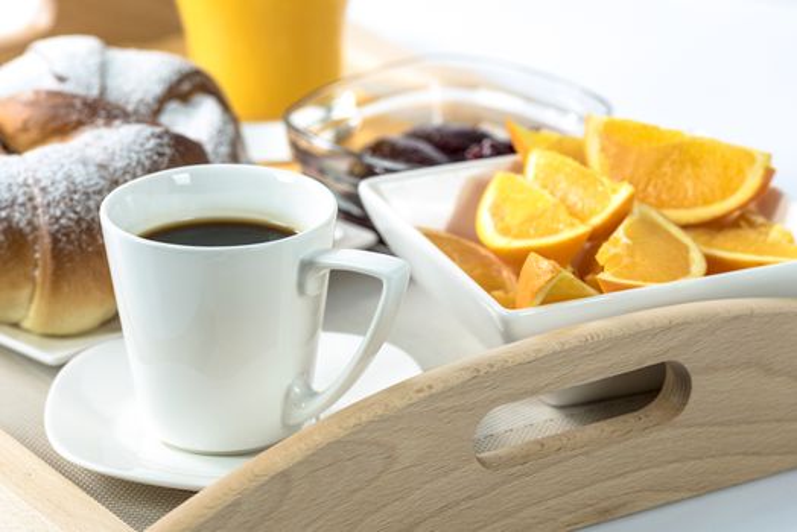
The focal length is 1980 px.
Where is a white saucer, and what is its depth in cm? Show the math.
Pixel: (127, 437)
Edges: (47, 433), (419, 373)
Span in the image = sqrt((419 - 47)^2 + (433 - 373)^2) = 377 px
True span ≈ 13.2 cm
Depth = focal length * true span / span in the image = 1980 * 13.2 / 377 = 69.3 cm
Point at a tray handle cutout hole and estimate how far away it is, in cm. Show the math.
Pixel: (581, 417)
Edges: (473, 447), (691, 385)
Span in the image = sqrt((691 - 473)^2 + (447 - 385)^2) = 227 px
True span ≈ 8.1 cm
Depth = focal length * true span / span in the image = 1980 * 8.1 / 227 = 70.7 cm
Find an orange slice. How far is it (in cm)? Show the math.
Pixel: (677, 169)
Edges: (584, 142), (761, 192)
Span in the image = sqrt((761 - 584)^2 + (192 - 142)^2) = 184 px
True span ≈ 7.2 cm
Depth = focal length * true span / span in the image = 1980 * 7.2 / 184 = 77.5 cm
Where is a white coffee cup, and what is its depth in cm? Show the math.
Pixel: (231, 304)
Edges: (210, 164), (256, 447)
Span in the image = sqrt((256 - 210)^2 + (447 - 164)^2) = 287 px
True span ≈ 9.7 cm
Depth = focal length * true span / span in the image = 1980 * 9.7 / 287 = 66.9 cm
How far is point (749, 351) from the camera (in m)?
0.67
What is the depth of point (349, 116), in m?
0.98
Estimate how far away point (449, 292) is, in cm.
72.4
